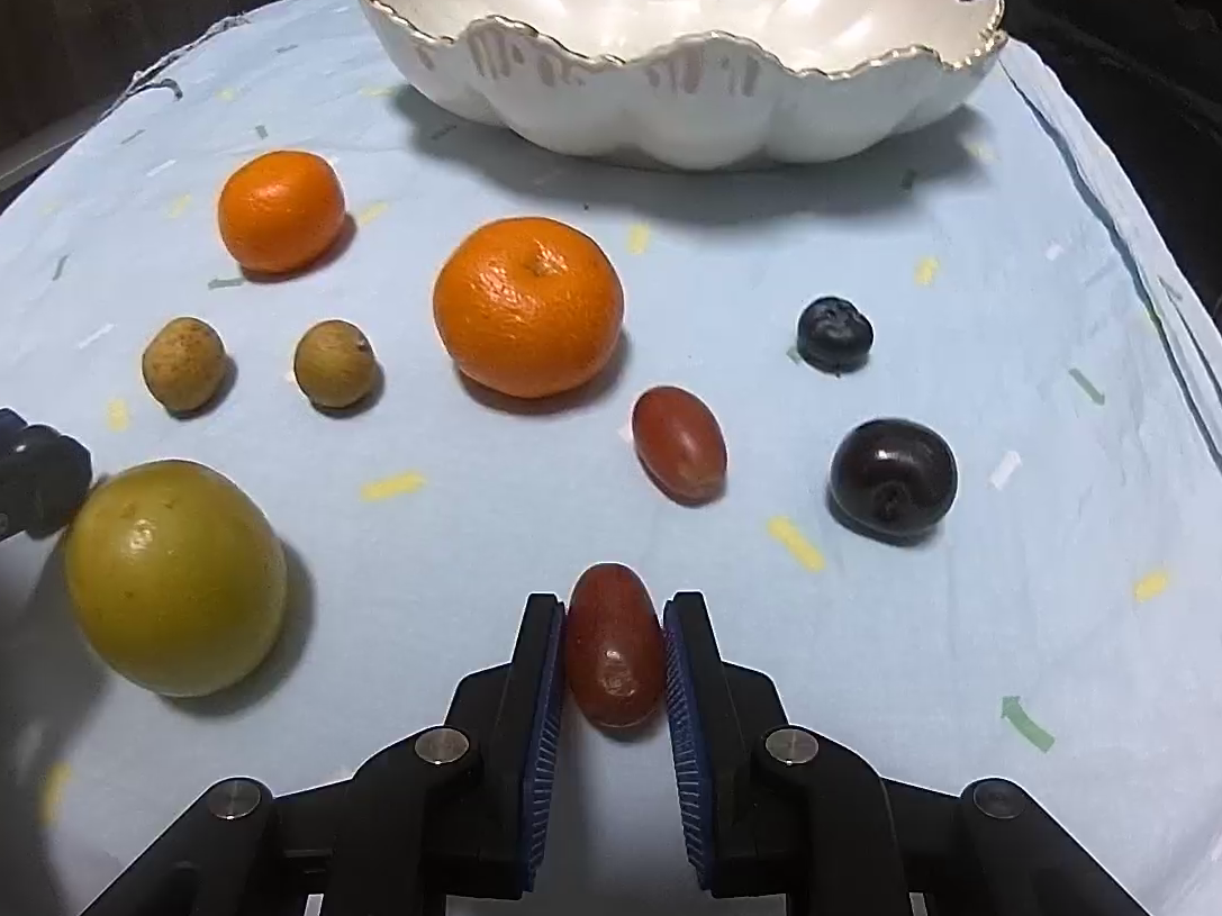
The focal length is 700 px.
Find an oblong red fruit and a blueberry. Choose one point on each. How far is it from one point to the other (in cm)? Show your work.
Oblong red fruit: pixel (613, 647), depth ≈ 11.2 cm
Blueberry: pixel (835, 333), depth ≈ 17.7 cm
Offset across the image ≈ 8.6 cm
Depth offset = 17.7 − 11.2 = 6.5 cm
Total distance = √(offset across the image² + depth offset²) = √(8.6² + 6.5²) = 10.8 cm
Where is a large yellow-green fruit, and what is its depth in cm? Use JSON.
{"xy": [178, 574], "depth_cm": 10.3}
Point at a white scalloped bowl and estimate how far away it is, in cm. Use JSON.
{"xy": [695, 41], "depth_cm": 16.3}
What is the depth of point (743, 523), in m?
0.15
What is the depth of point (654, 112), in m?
0.19
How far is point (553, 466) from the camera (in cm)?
16.4
